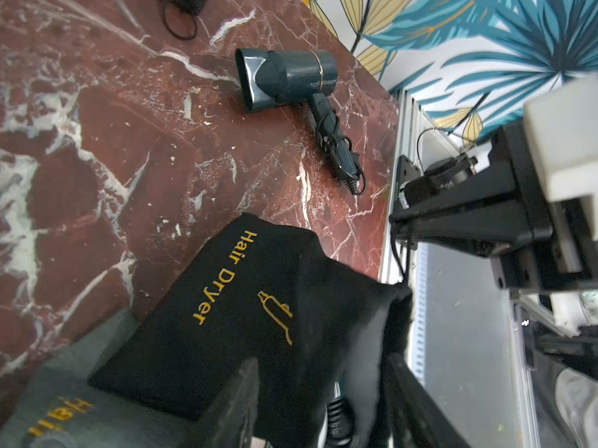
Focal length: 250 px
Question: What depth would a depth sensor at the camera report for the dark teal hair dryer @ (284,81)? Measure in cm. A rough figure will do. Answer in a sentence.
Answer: I'd estimate 35 centimetres.

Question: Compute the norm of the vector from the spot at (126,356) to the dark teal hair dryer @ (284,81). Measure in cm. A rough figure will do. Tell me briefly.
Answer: Around 33 centimetres.

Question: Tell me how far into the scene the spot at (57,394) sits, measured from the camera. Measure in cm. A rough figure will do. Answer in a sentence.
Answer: That's 18 centimetres.

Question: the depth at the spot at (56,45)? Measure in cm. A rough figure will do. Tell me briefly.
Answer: Roughly 27 centimetres from the viewpoint.

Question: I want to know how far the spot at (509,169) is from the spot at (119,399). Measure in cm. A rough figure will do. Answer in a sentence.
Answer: I'd say 31 centimetres.

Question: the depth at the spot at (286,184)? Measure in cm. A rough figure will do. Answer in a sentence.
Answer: It's roughly 37 centimetres from the lens.

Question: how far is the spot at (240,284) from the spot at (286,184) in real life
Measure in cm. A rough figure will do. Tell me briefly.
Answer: Roughly 18 centimetres in a straight line.

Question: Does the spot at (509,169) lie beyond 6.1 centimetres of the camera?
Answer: Yep.

